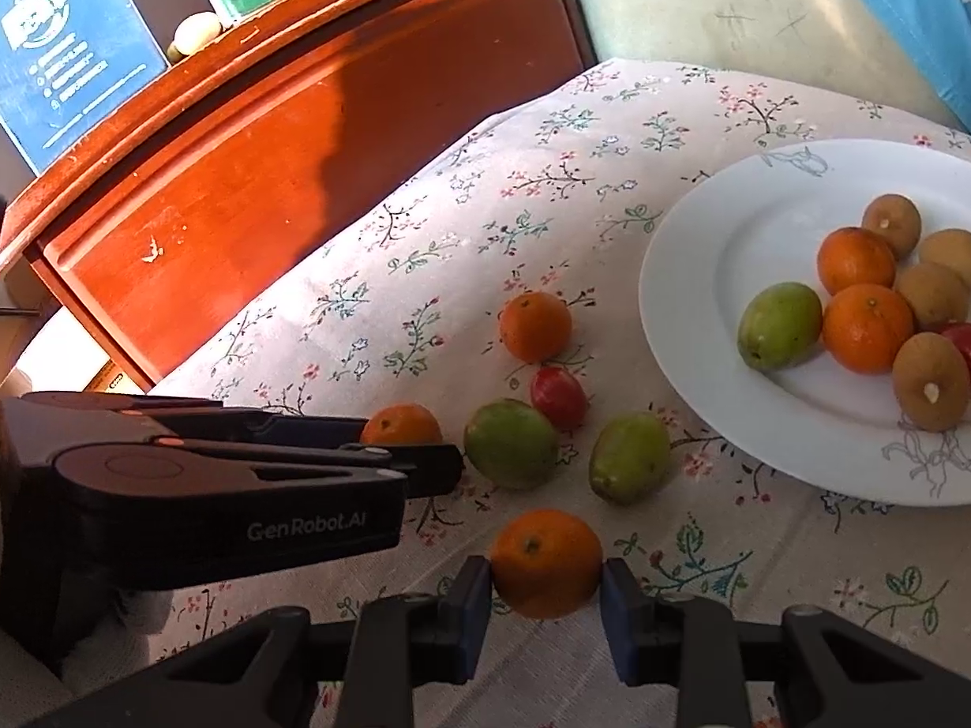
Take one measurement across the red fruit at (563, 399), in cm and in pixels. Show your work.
Physical span ≈ 2.5 cm
Edge pixels: (536, 374), (584, 420)
Apparent span = sqrt((584 - 536)^2 + (420 - 374)^2) = 66 px
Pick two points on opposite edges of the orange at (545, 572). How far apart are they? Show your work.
Physical span ≈ 2.6 cm
Edge pixels: (545, 509), (545, 618)
Apparent span = 618 - 509 = 109 px
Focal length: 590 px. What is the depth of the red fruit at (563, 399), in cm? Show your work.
Distance from the camera = focal length * physical span / apparent span = 590 * 2.5 / 66 = 22.3 cm
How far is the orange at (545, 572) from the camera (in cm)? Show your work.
Distance from the camera = focal length * physical span / apparent span = 590 * 2.6 / 109 = 14.1 cm
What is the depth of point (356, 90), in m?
0.346
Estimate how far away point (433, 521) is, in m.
0.214
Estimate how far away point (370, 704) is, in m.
0.064
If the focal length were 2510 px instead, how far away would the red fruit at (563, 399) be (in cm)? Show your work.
Distance from the camera = focal length * physical span / apparent span = 2510 * 2.5 / 66 = 95.1 cm
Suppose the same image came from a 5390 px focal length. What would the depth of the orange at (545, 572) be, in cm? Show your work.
Distance from the camera = focal length * physical span / apparent span = 5390 * 2.6 / 109 = 128.6 cm
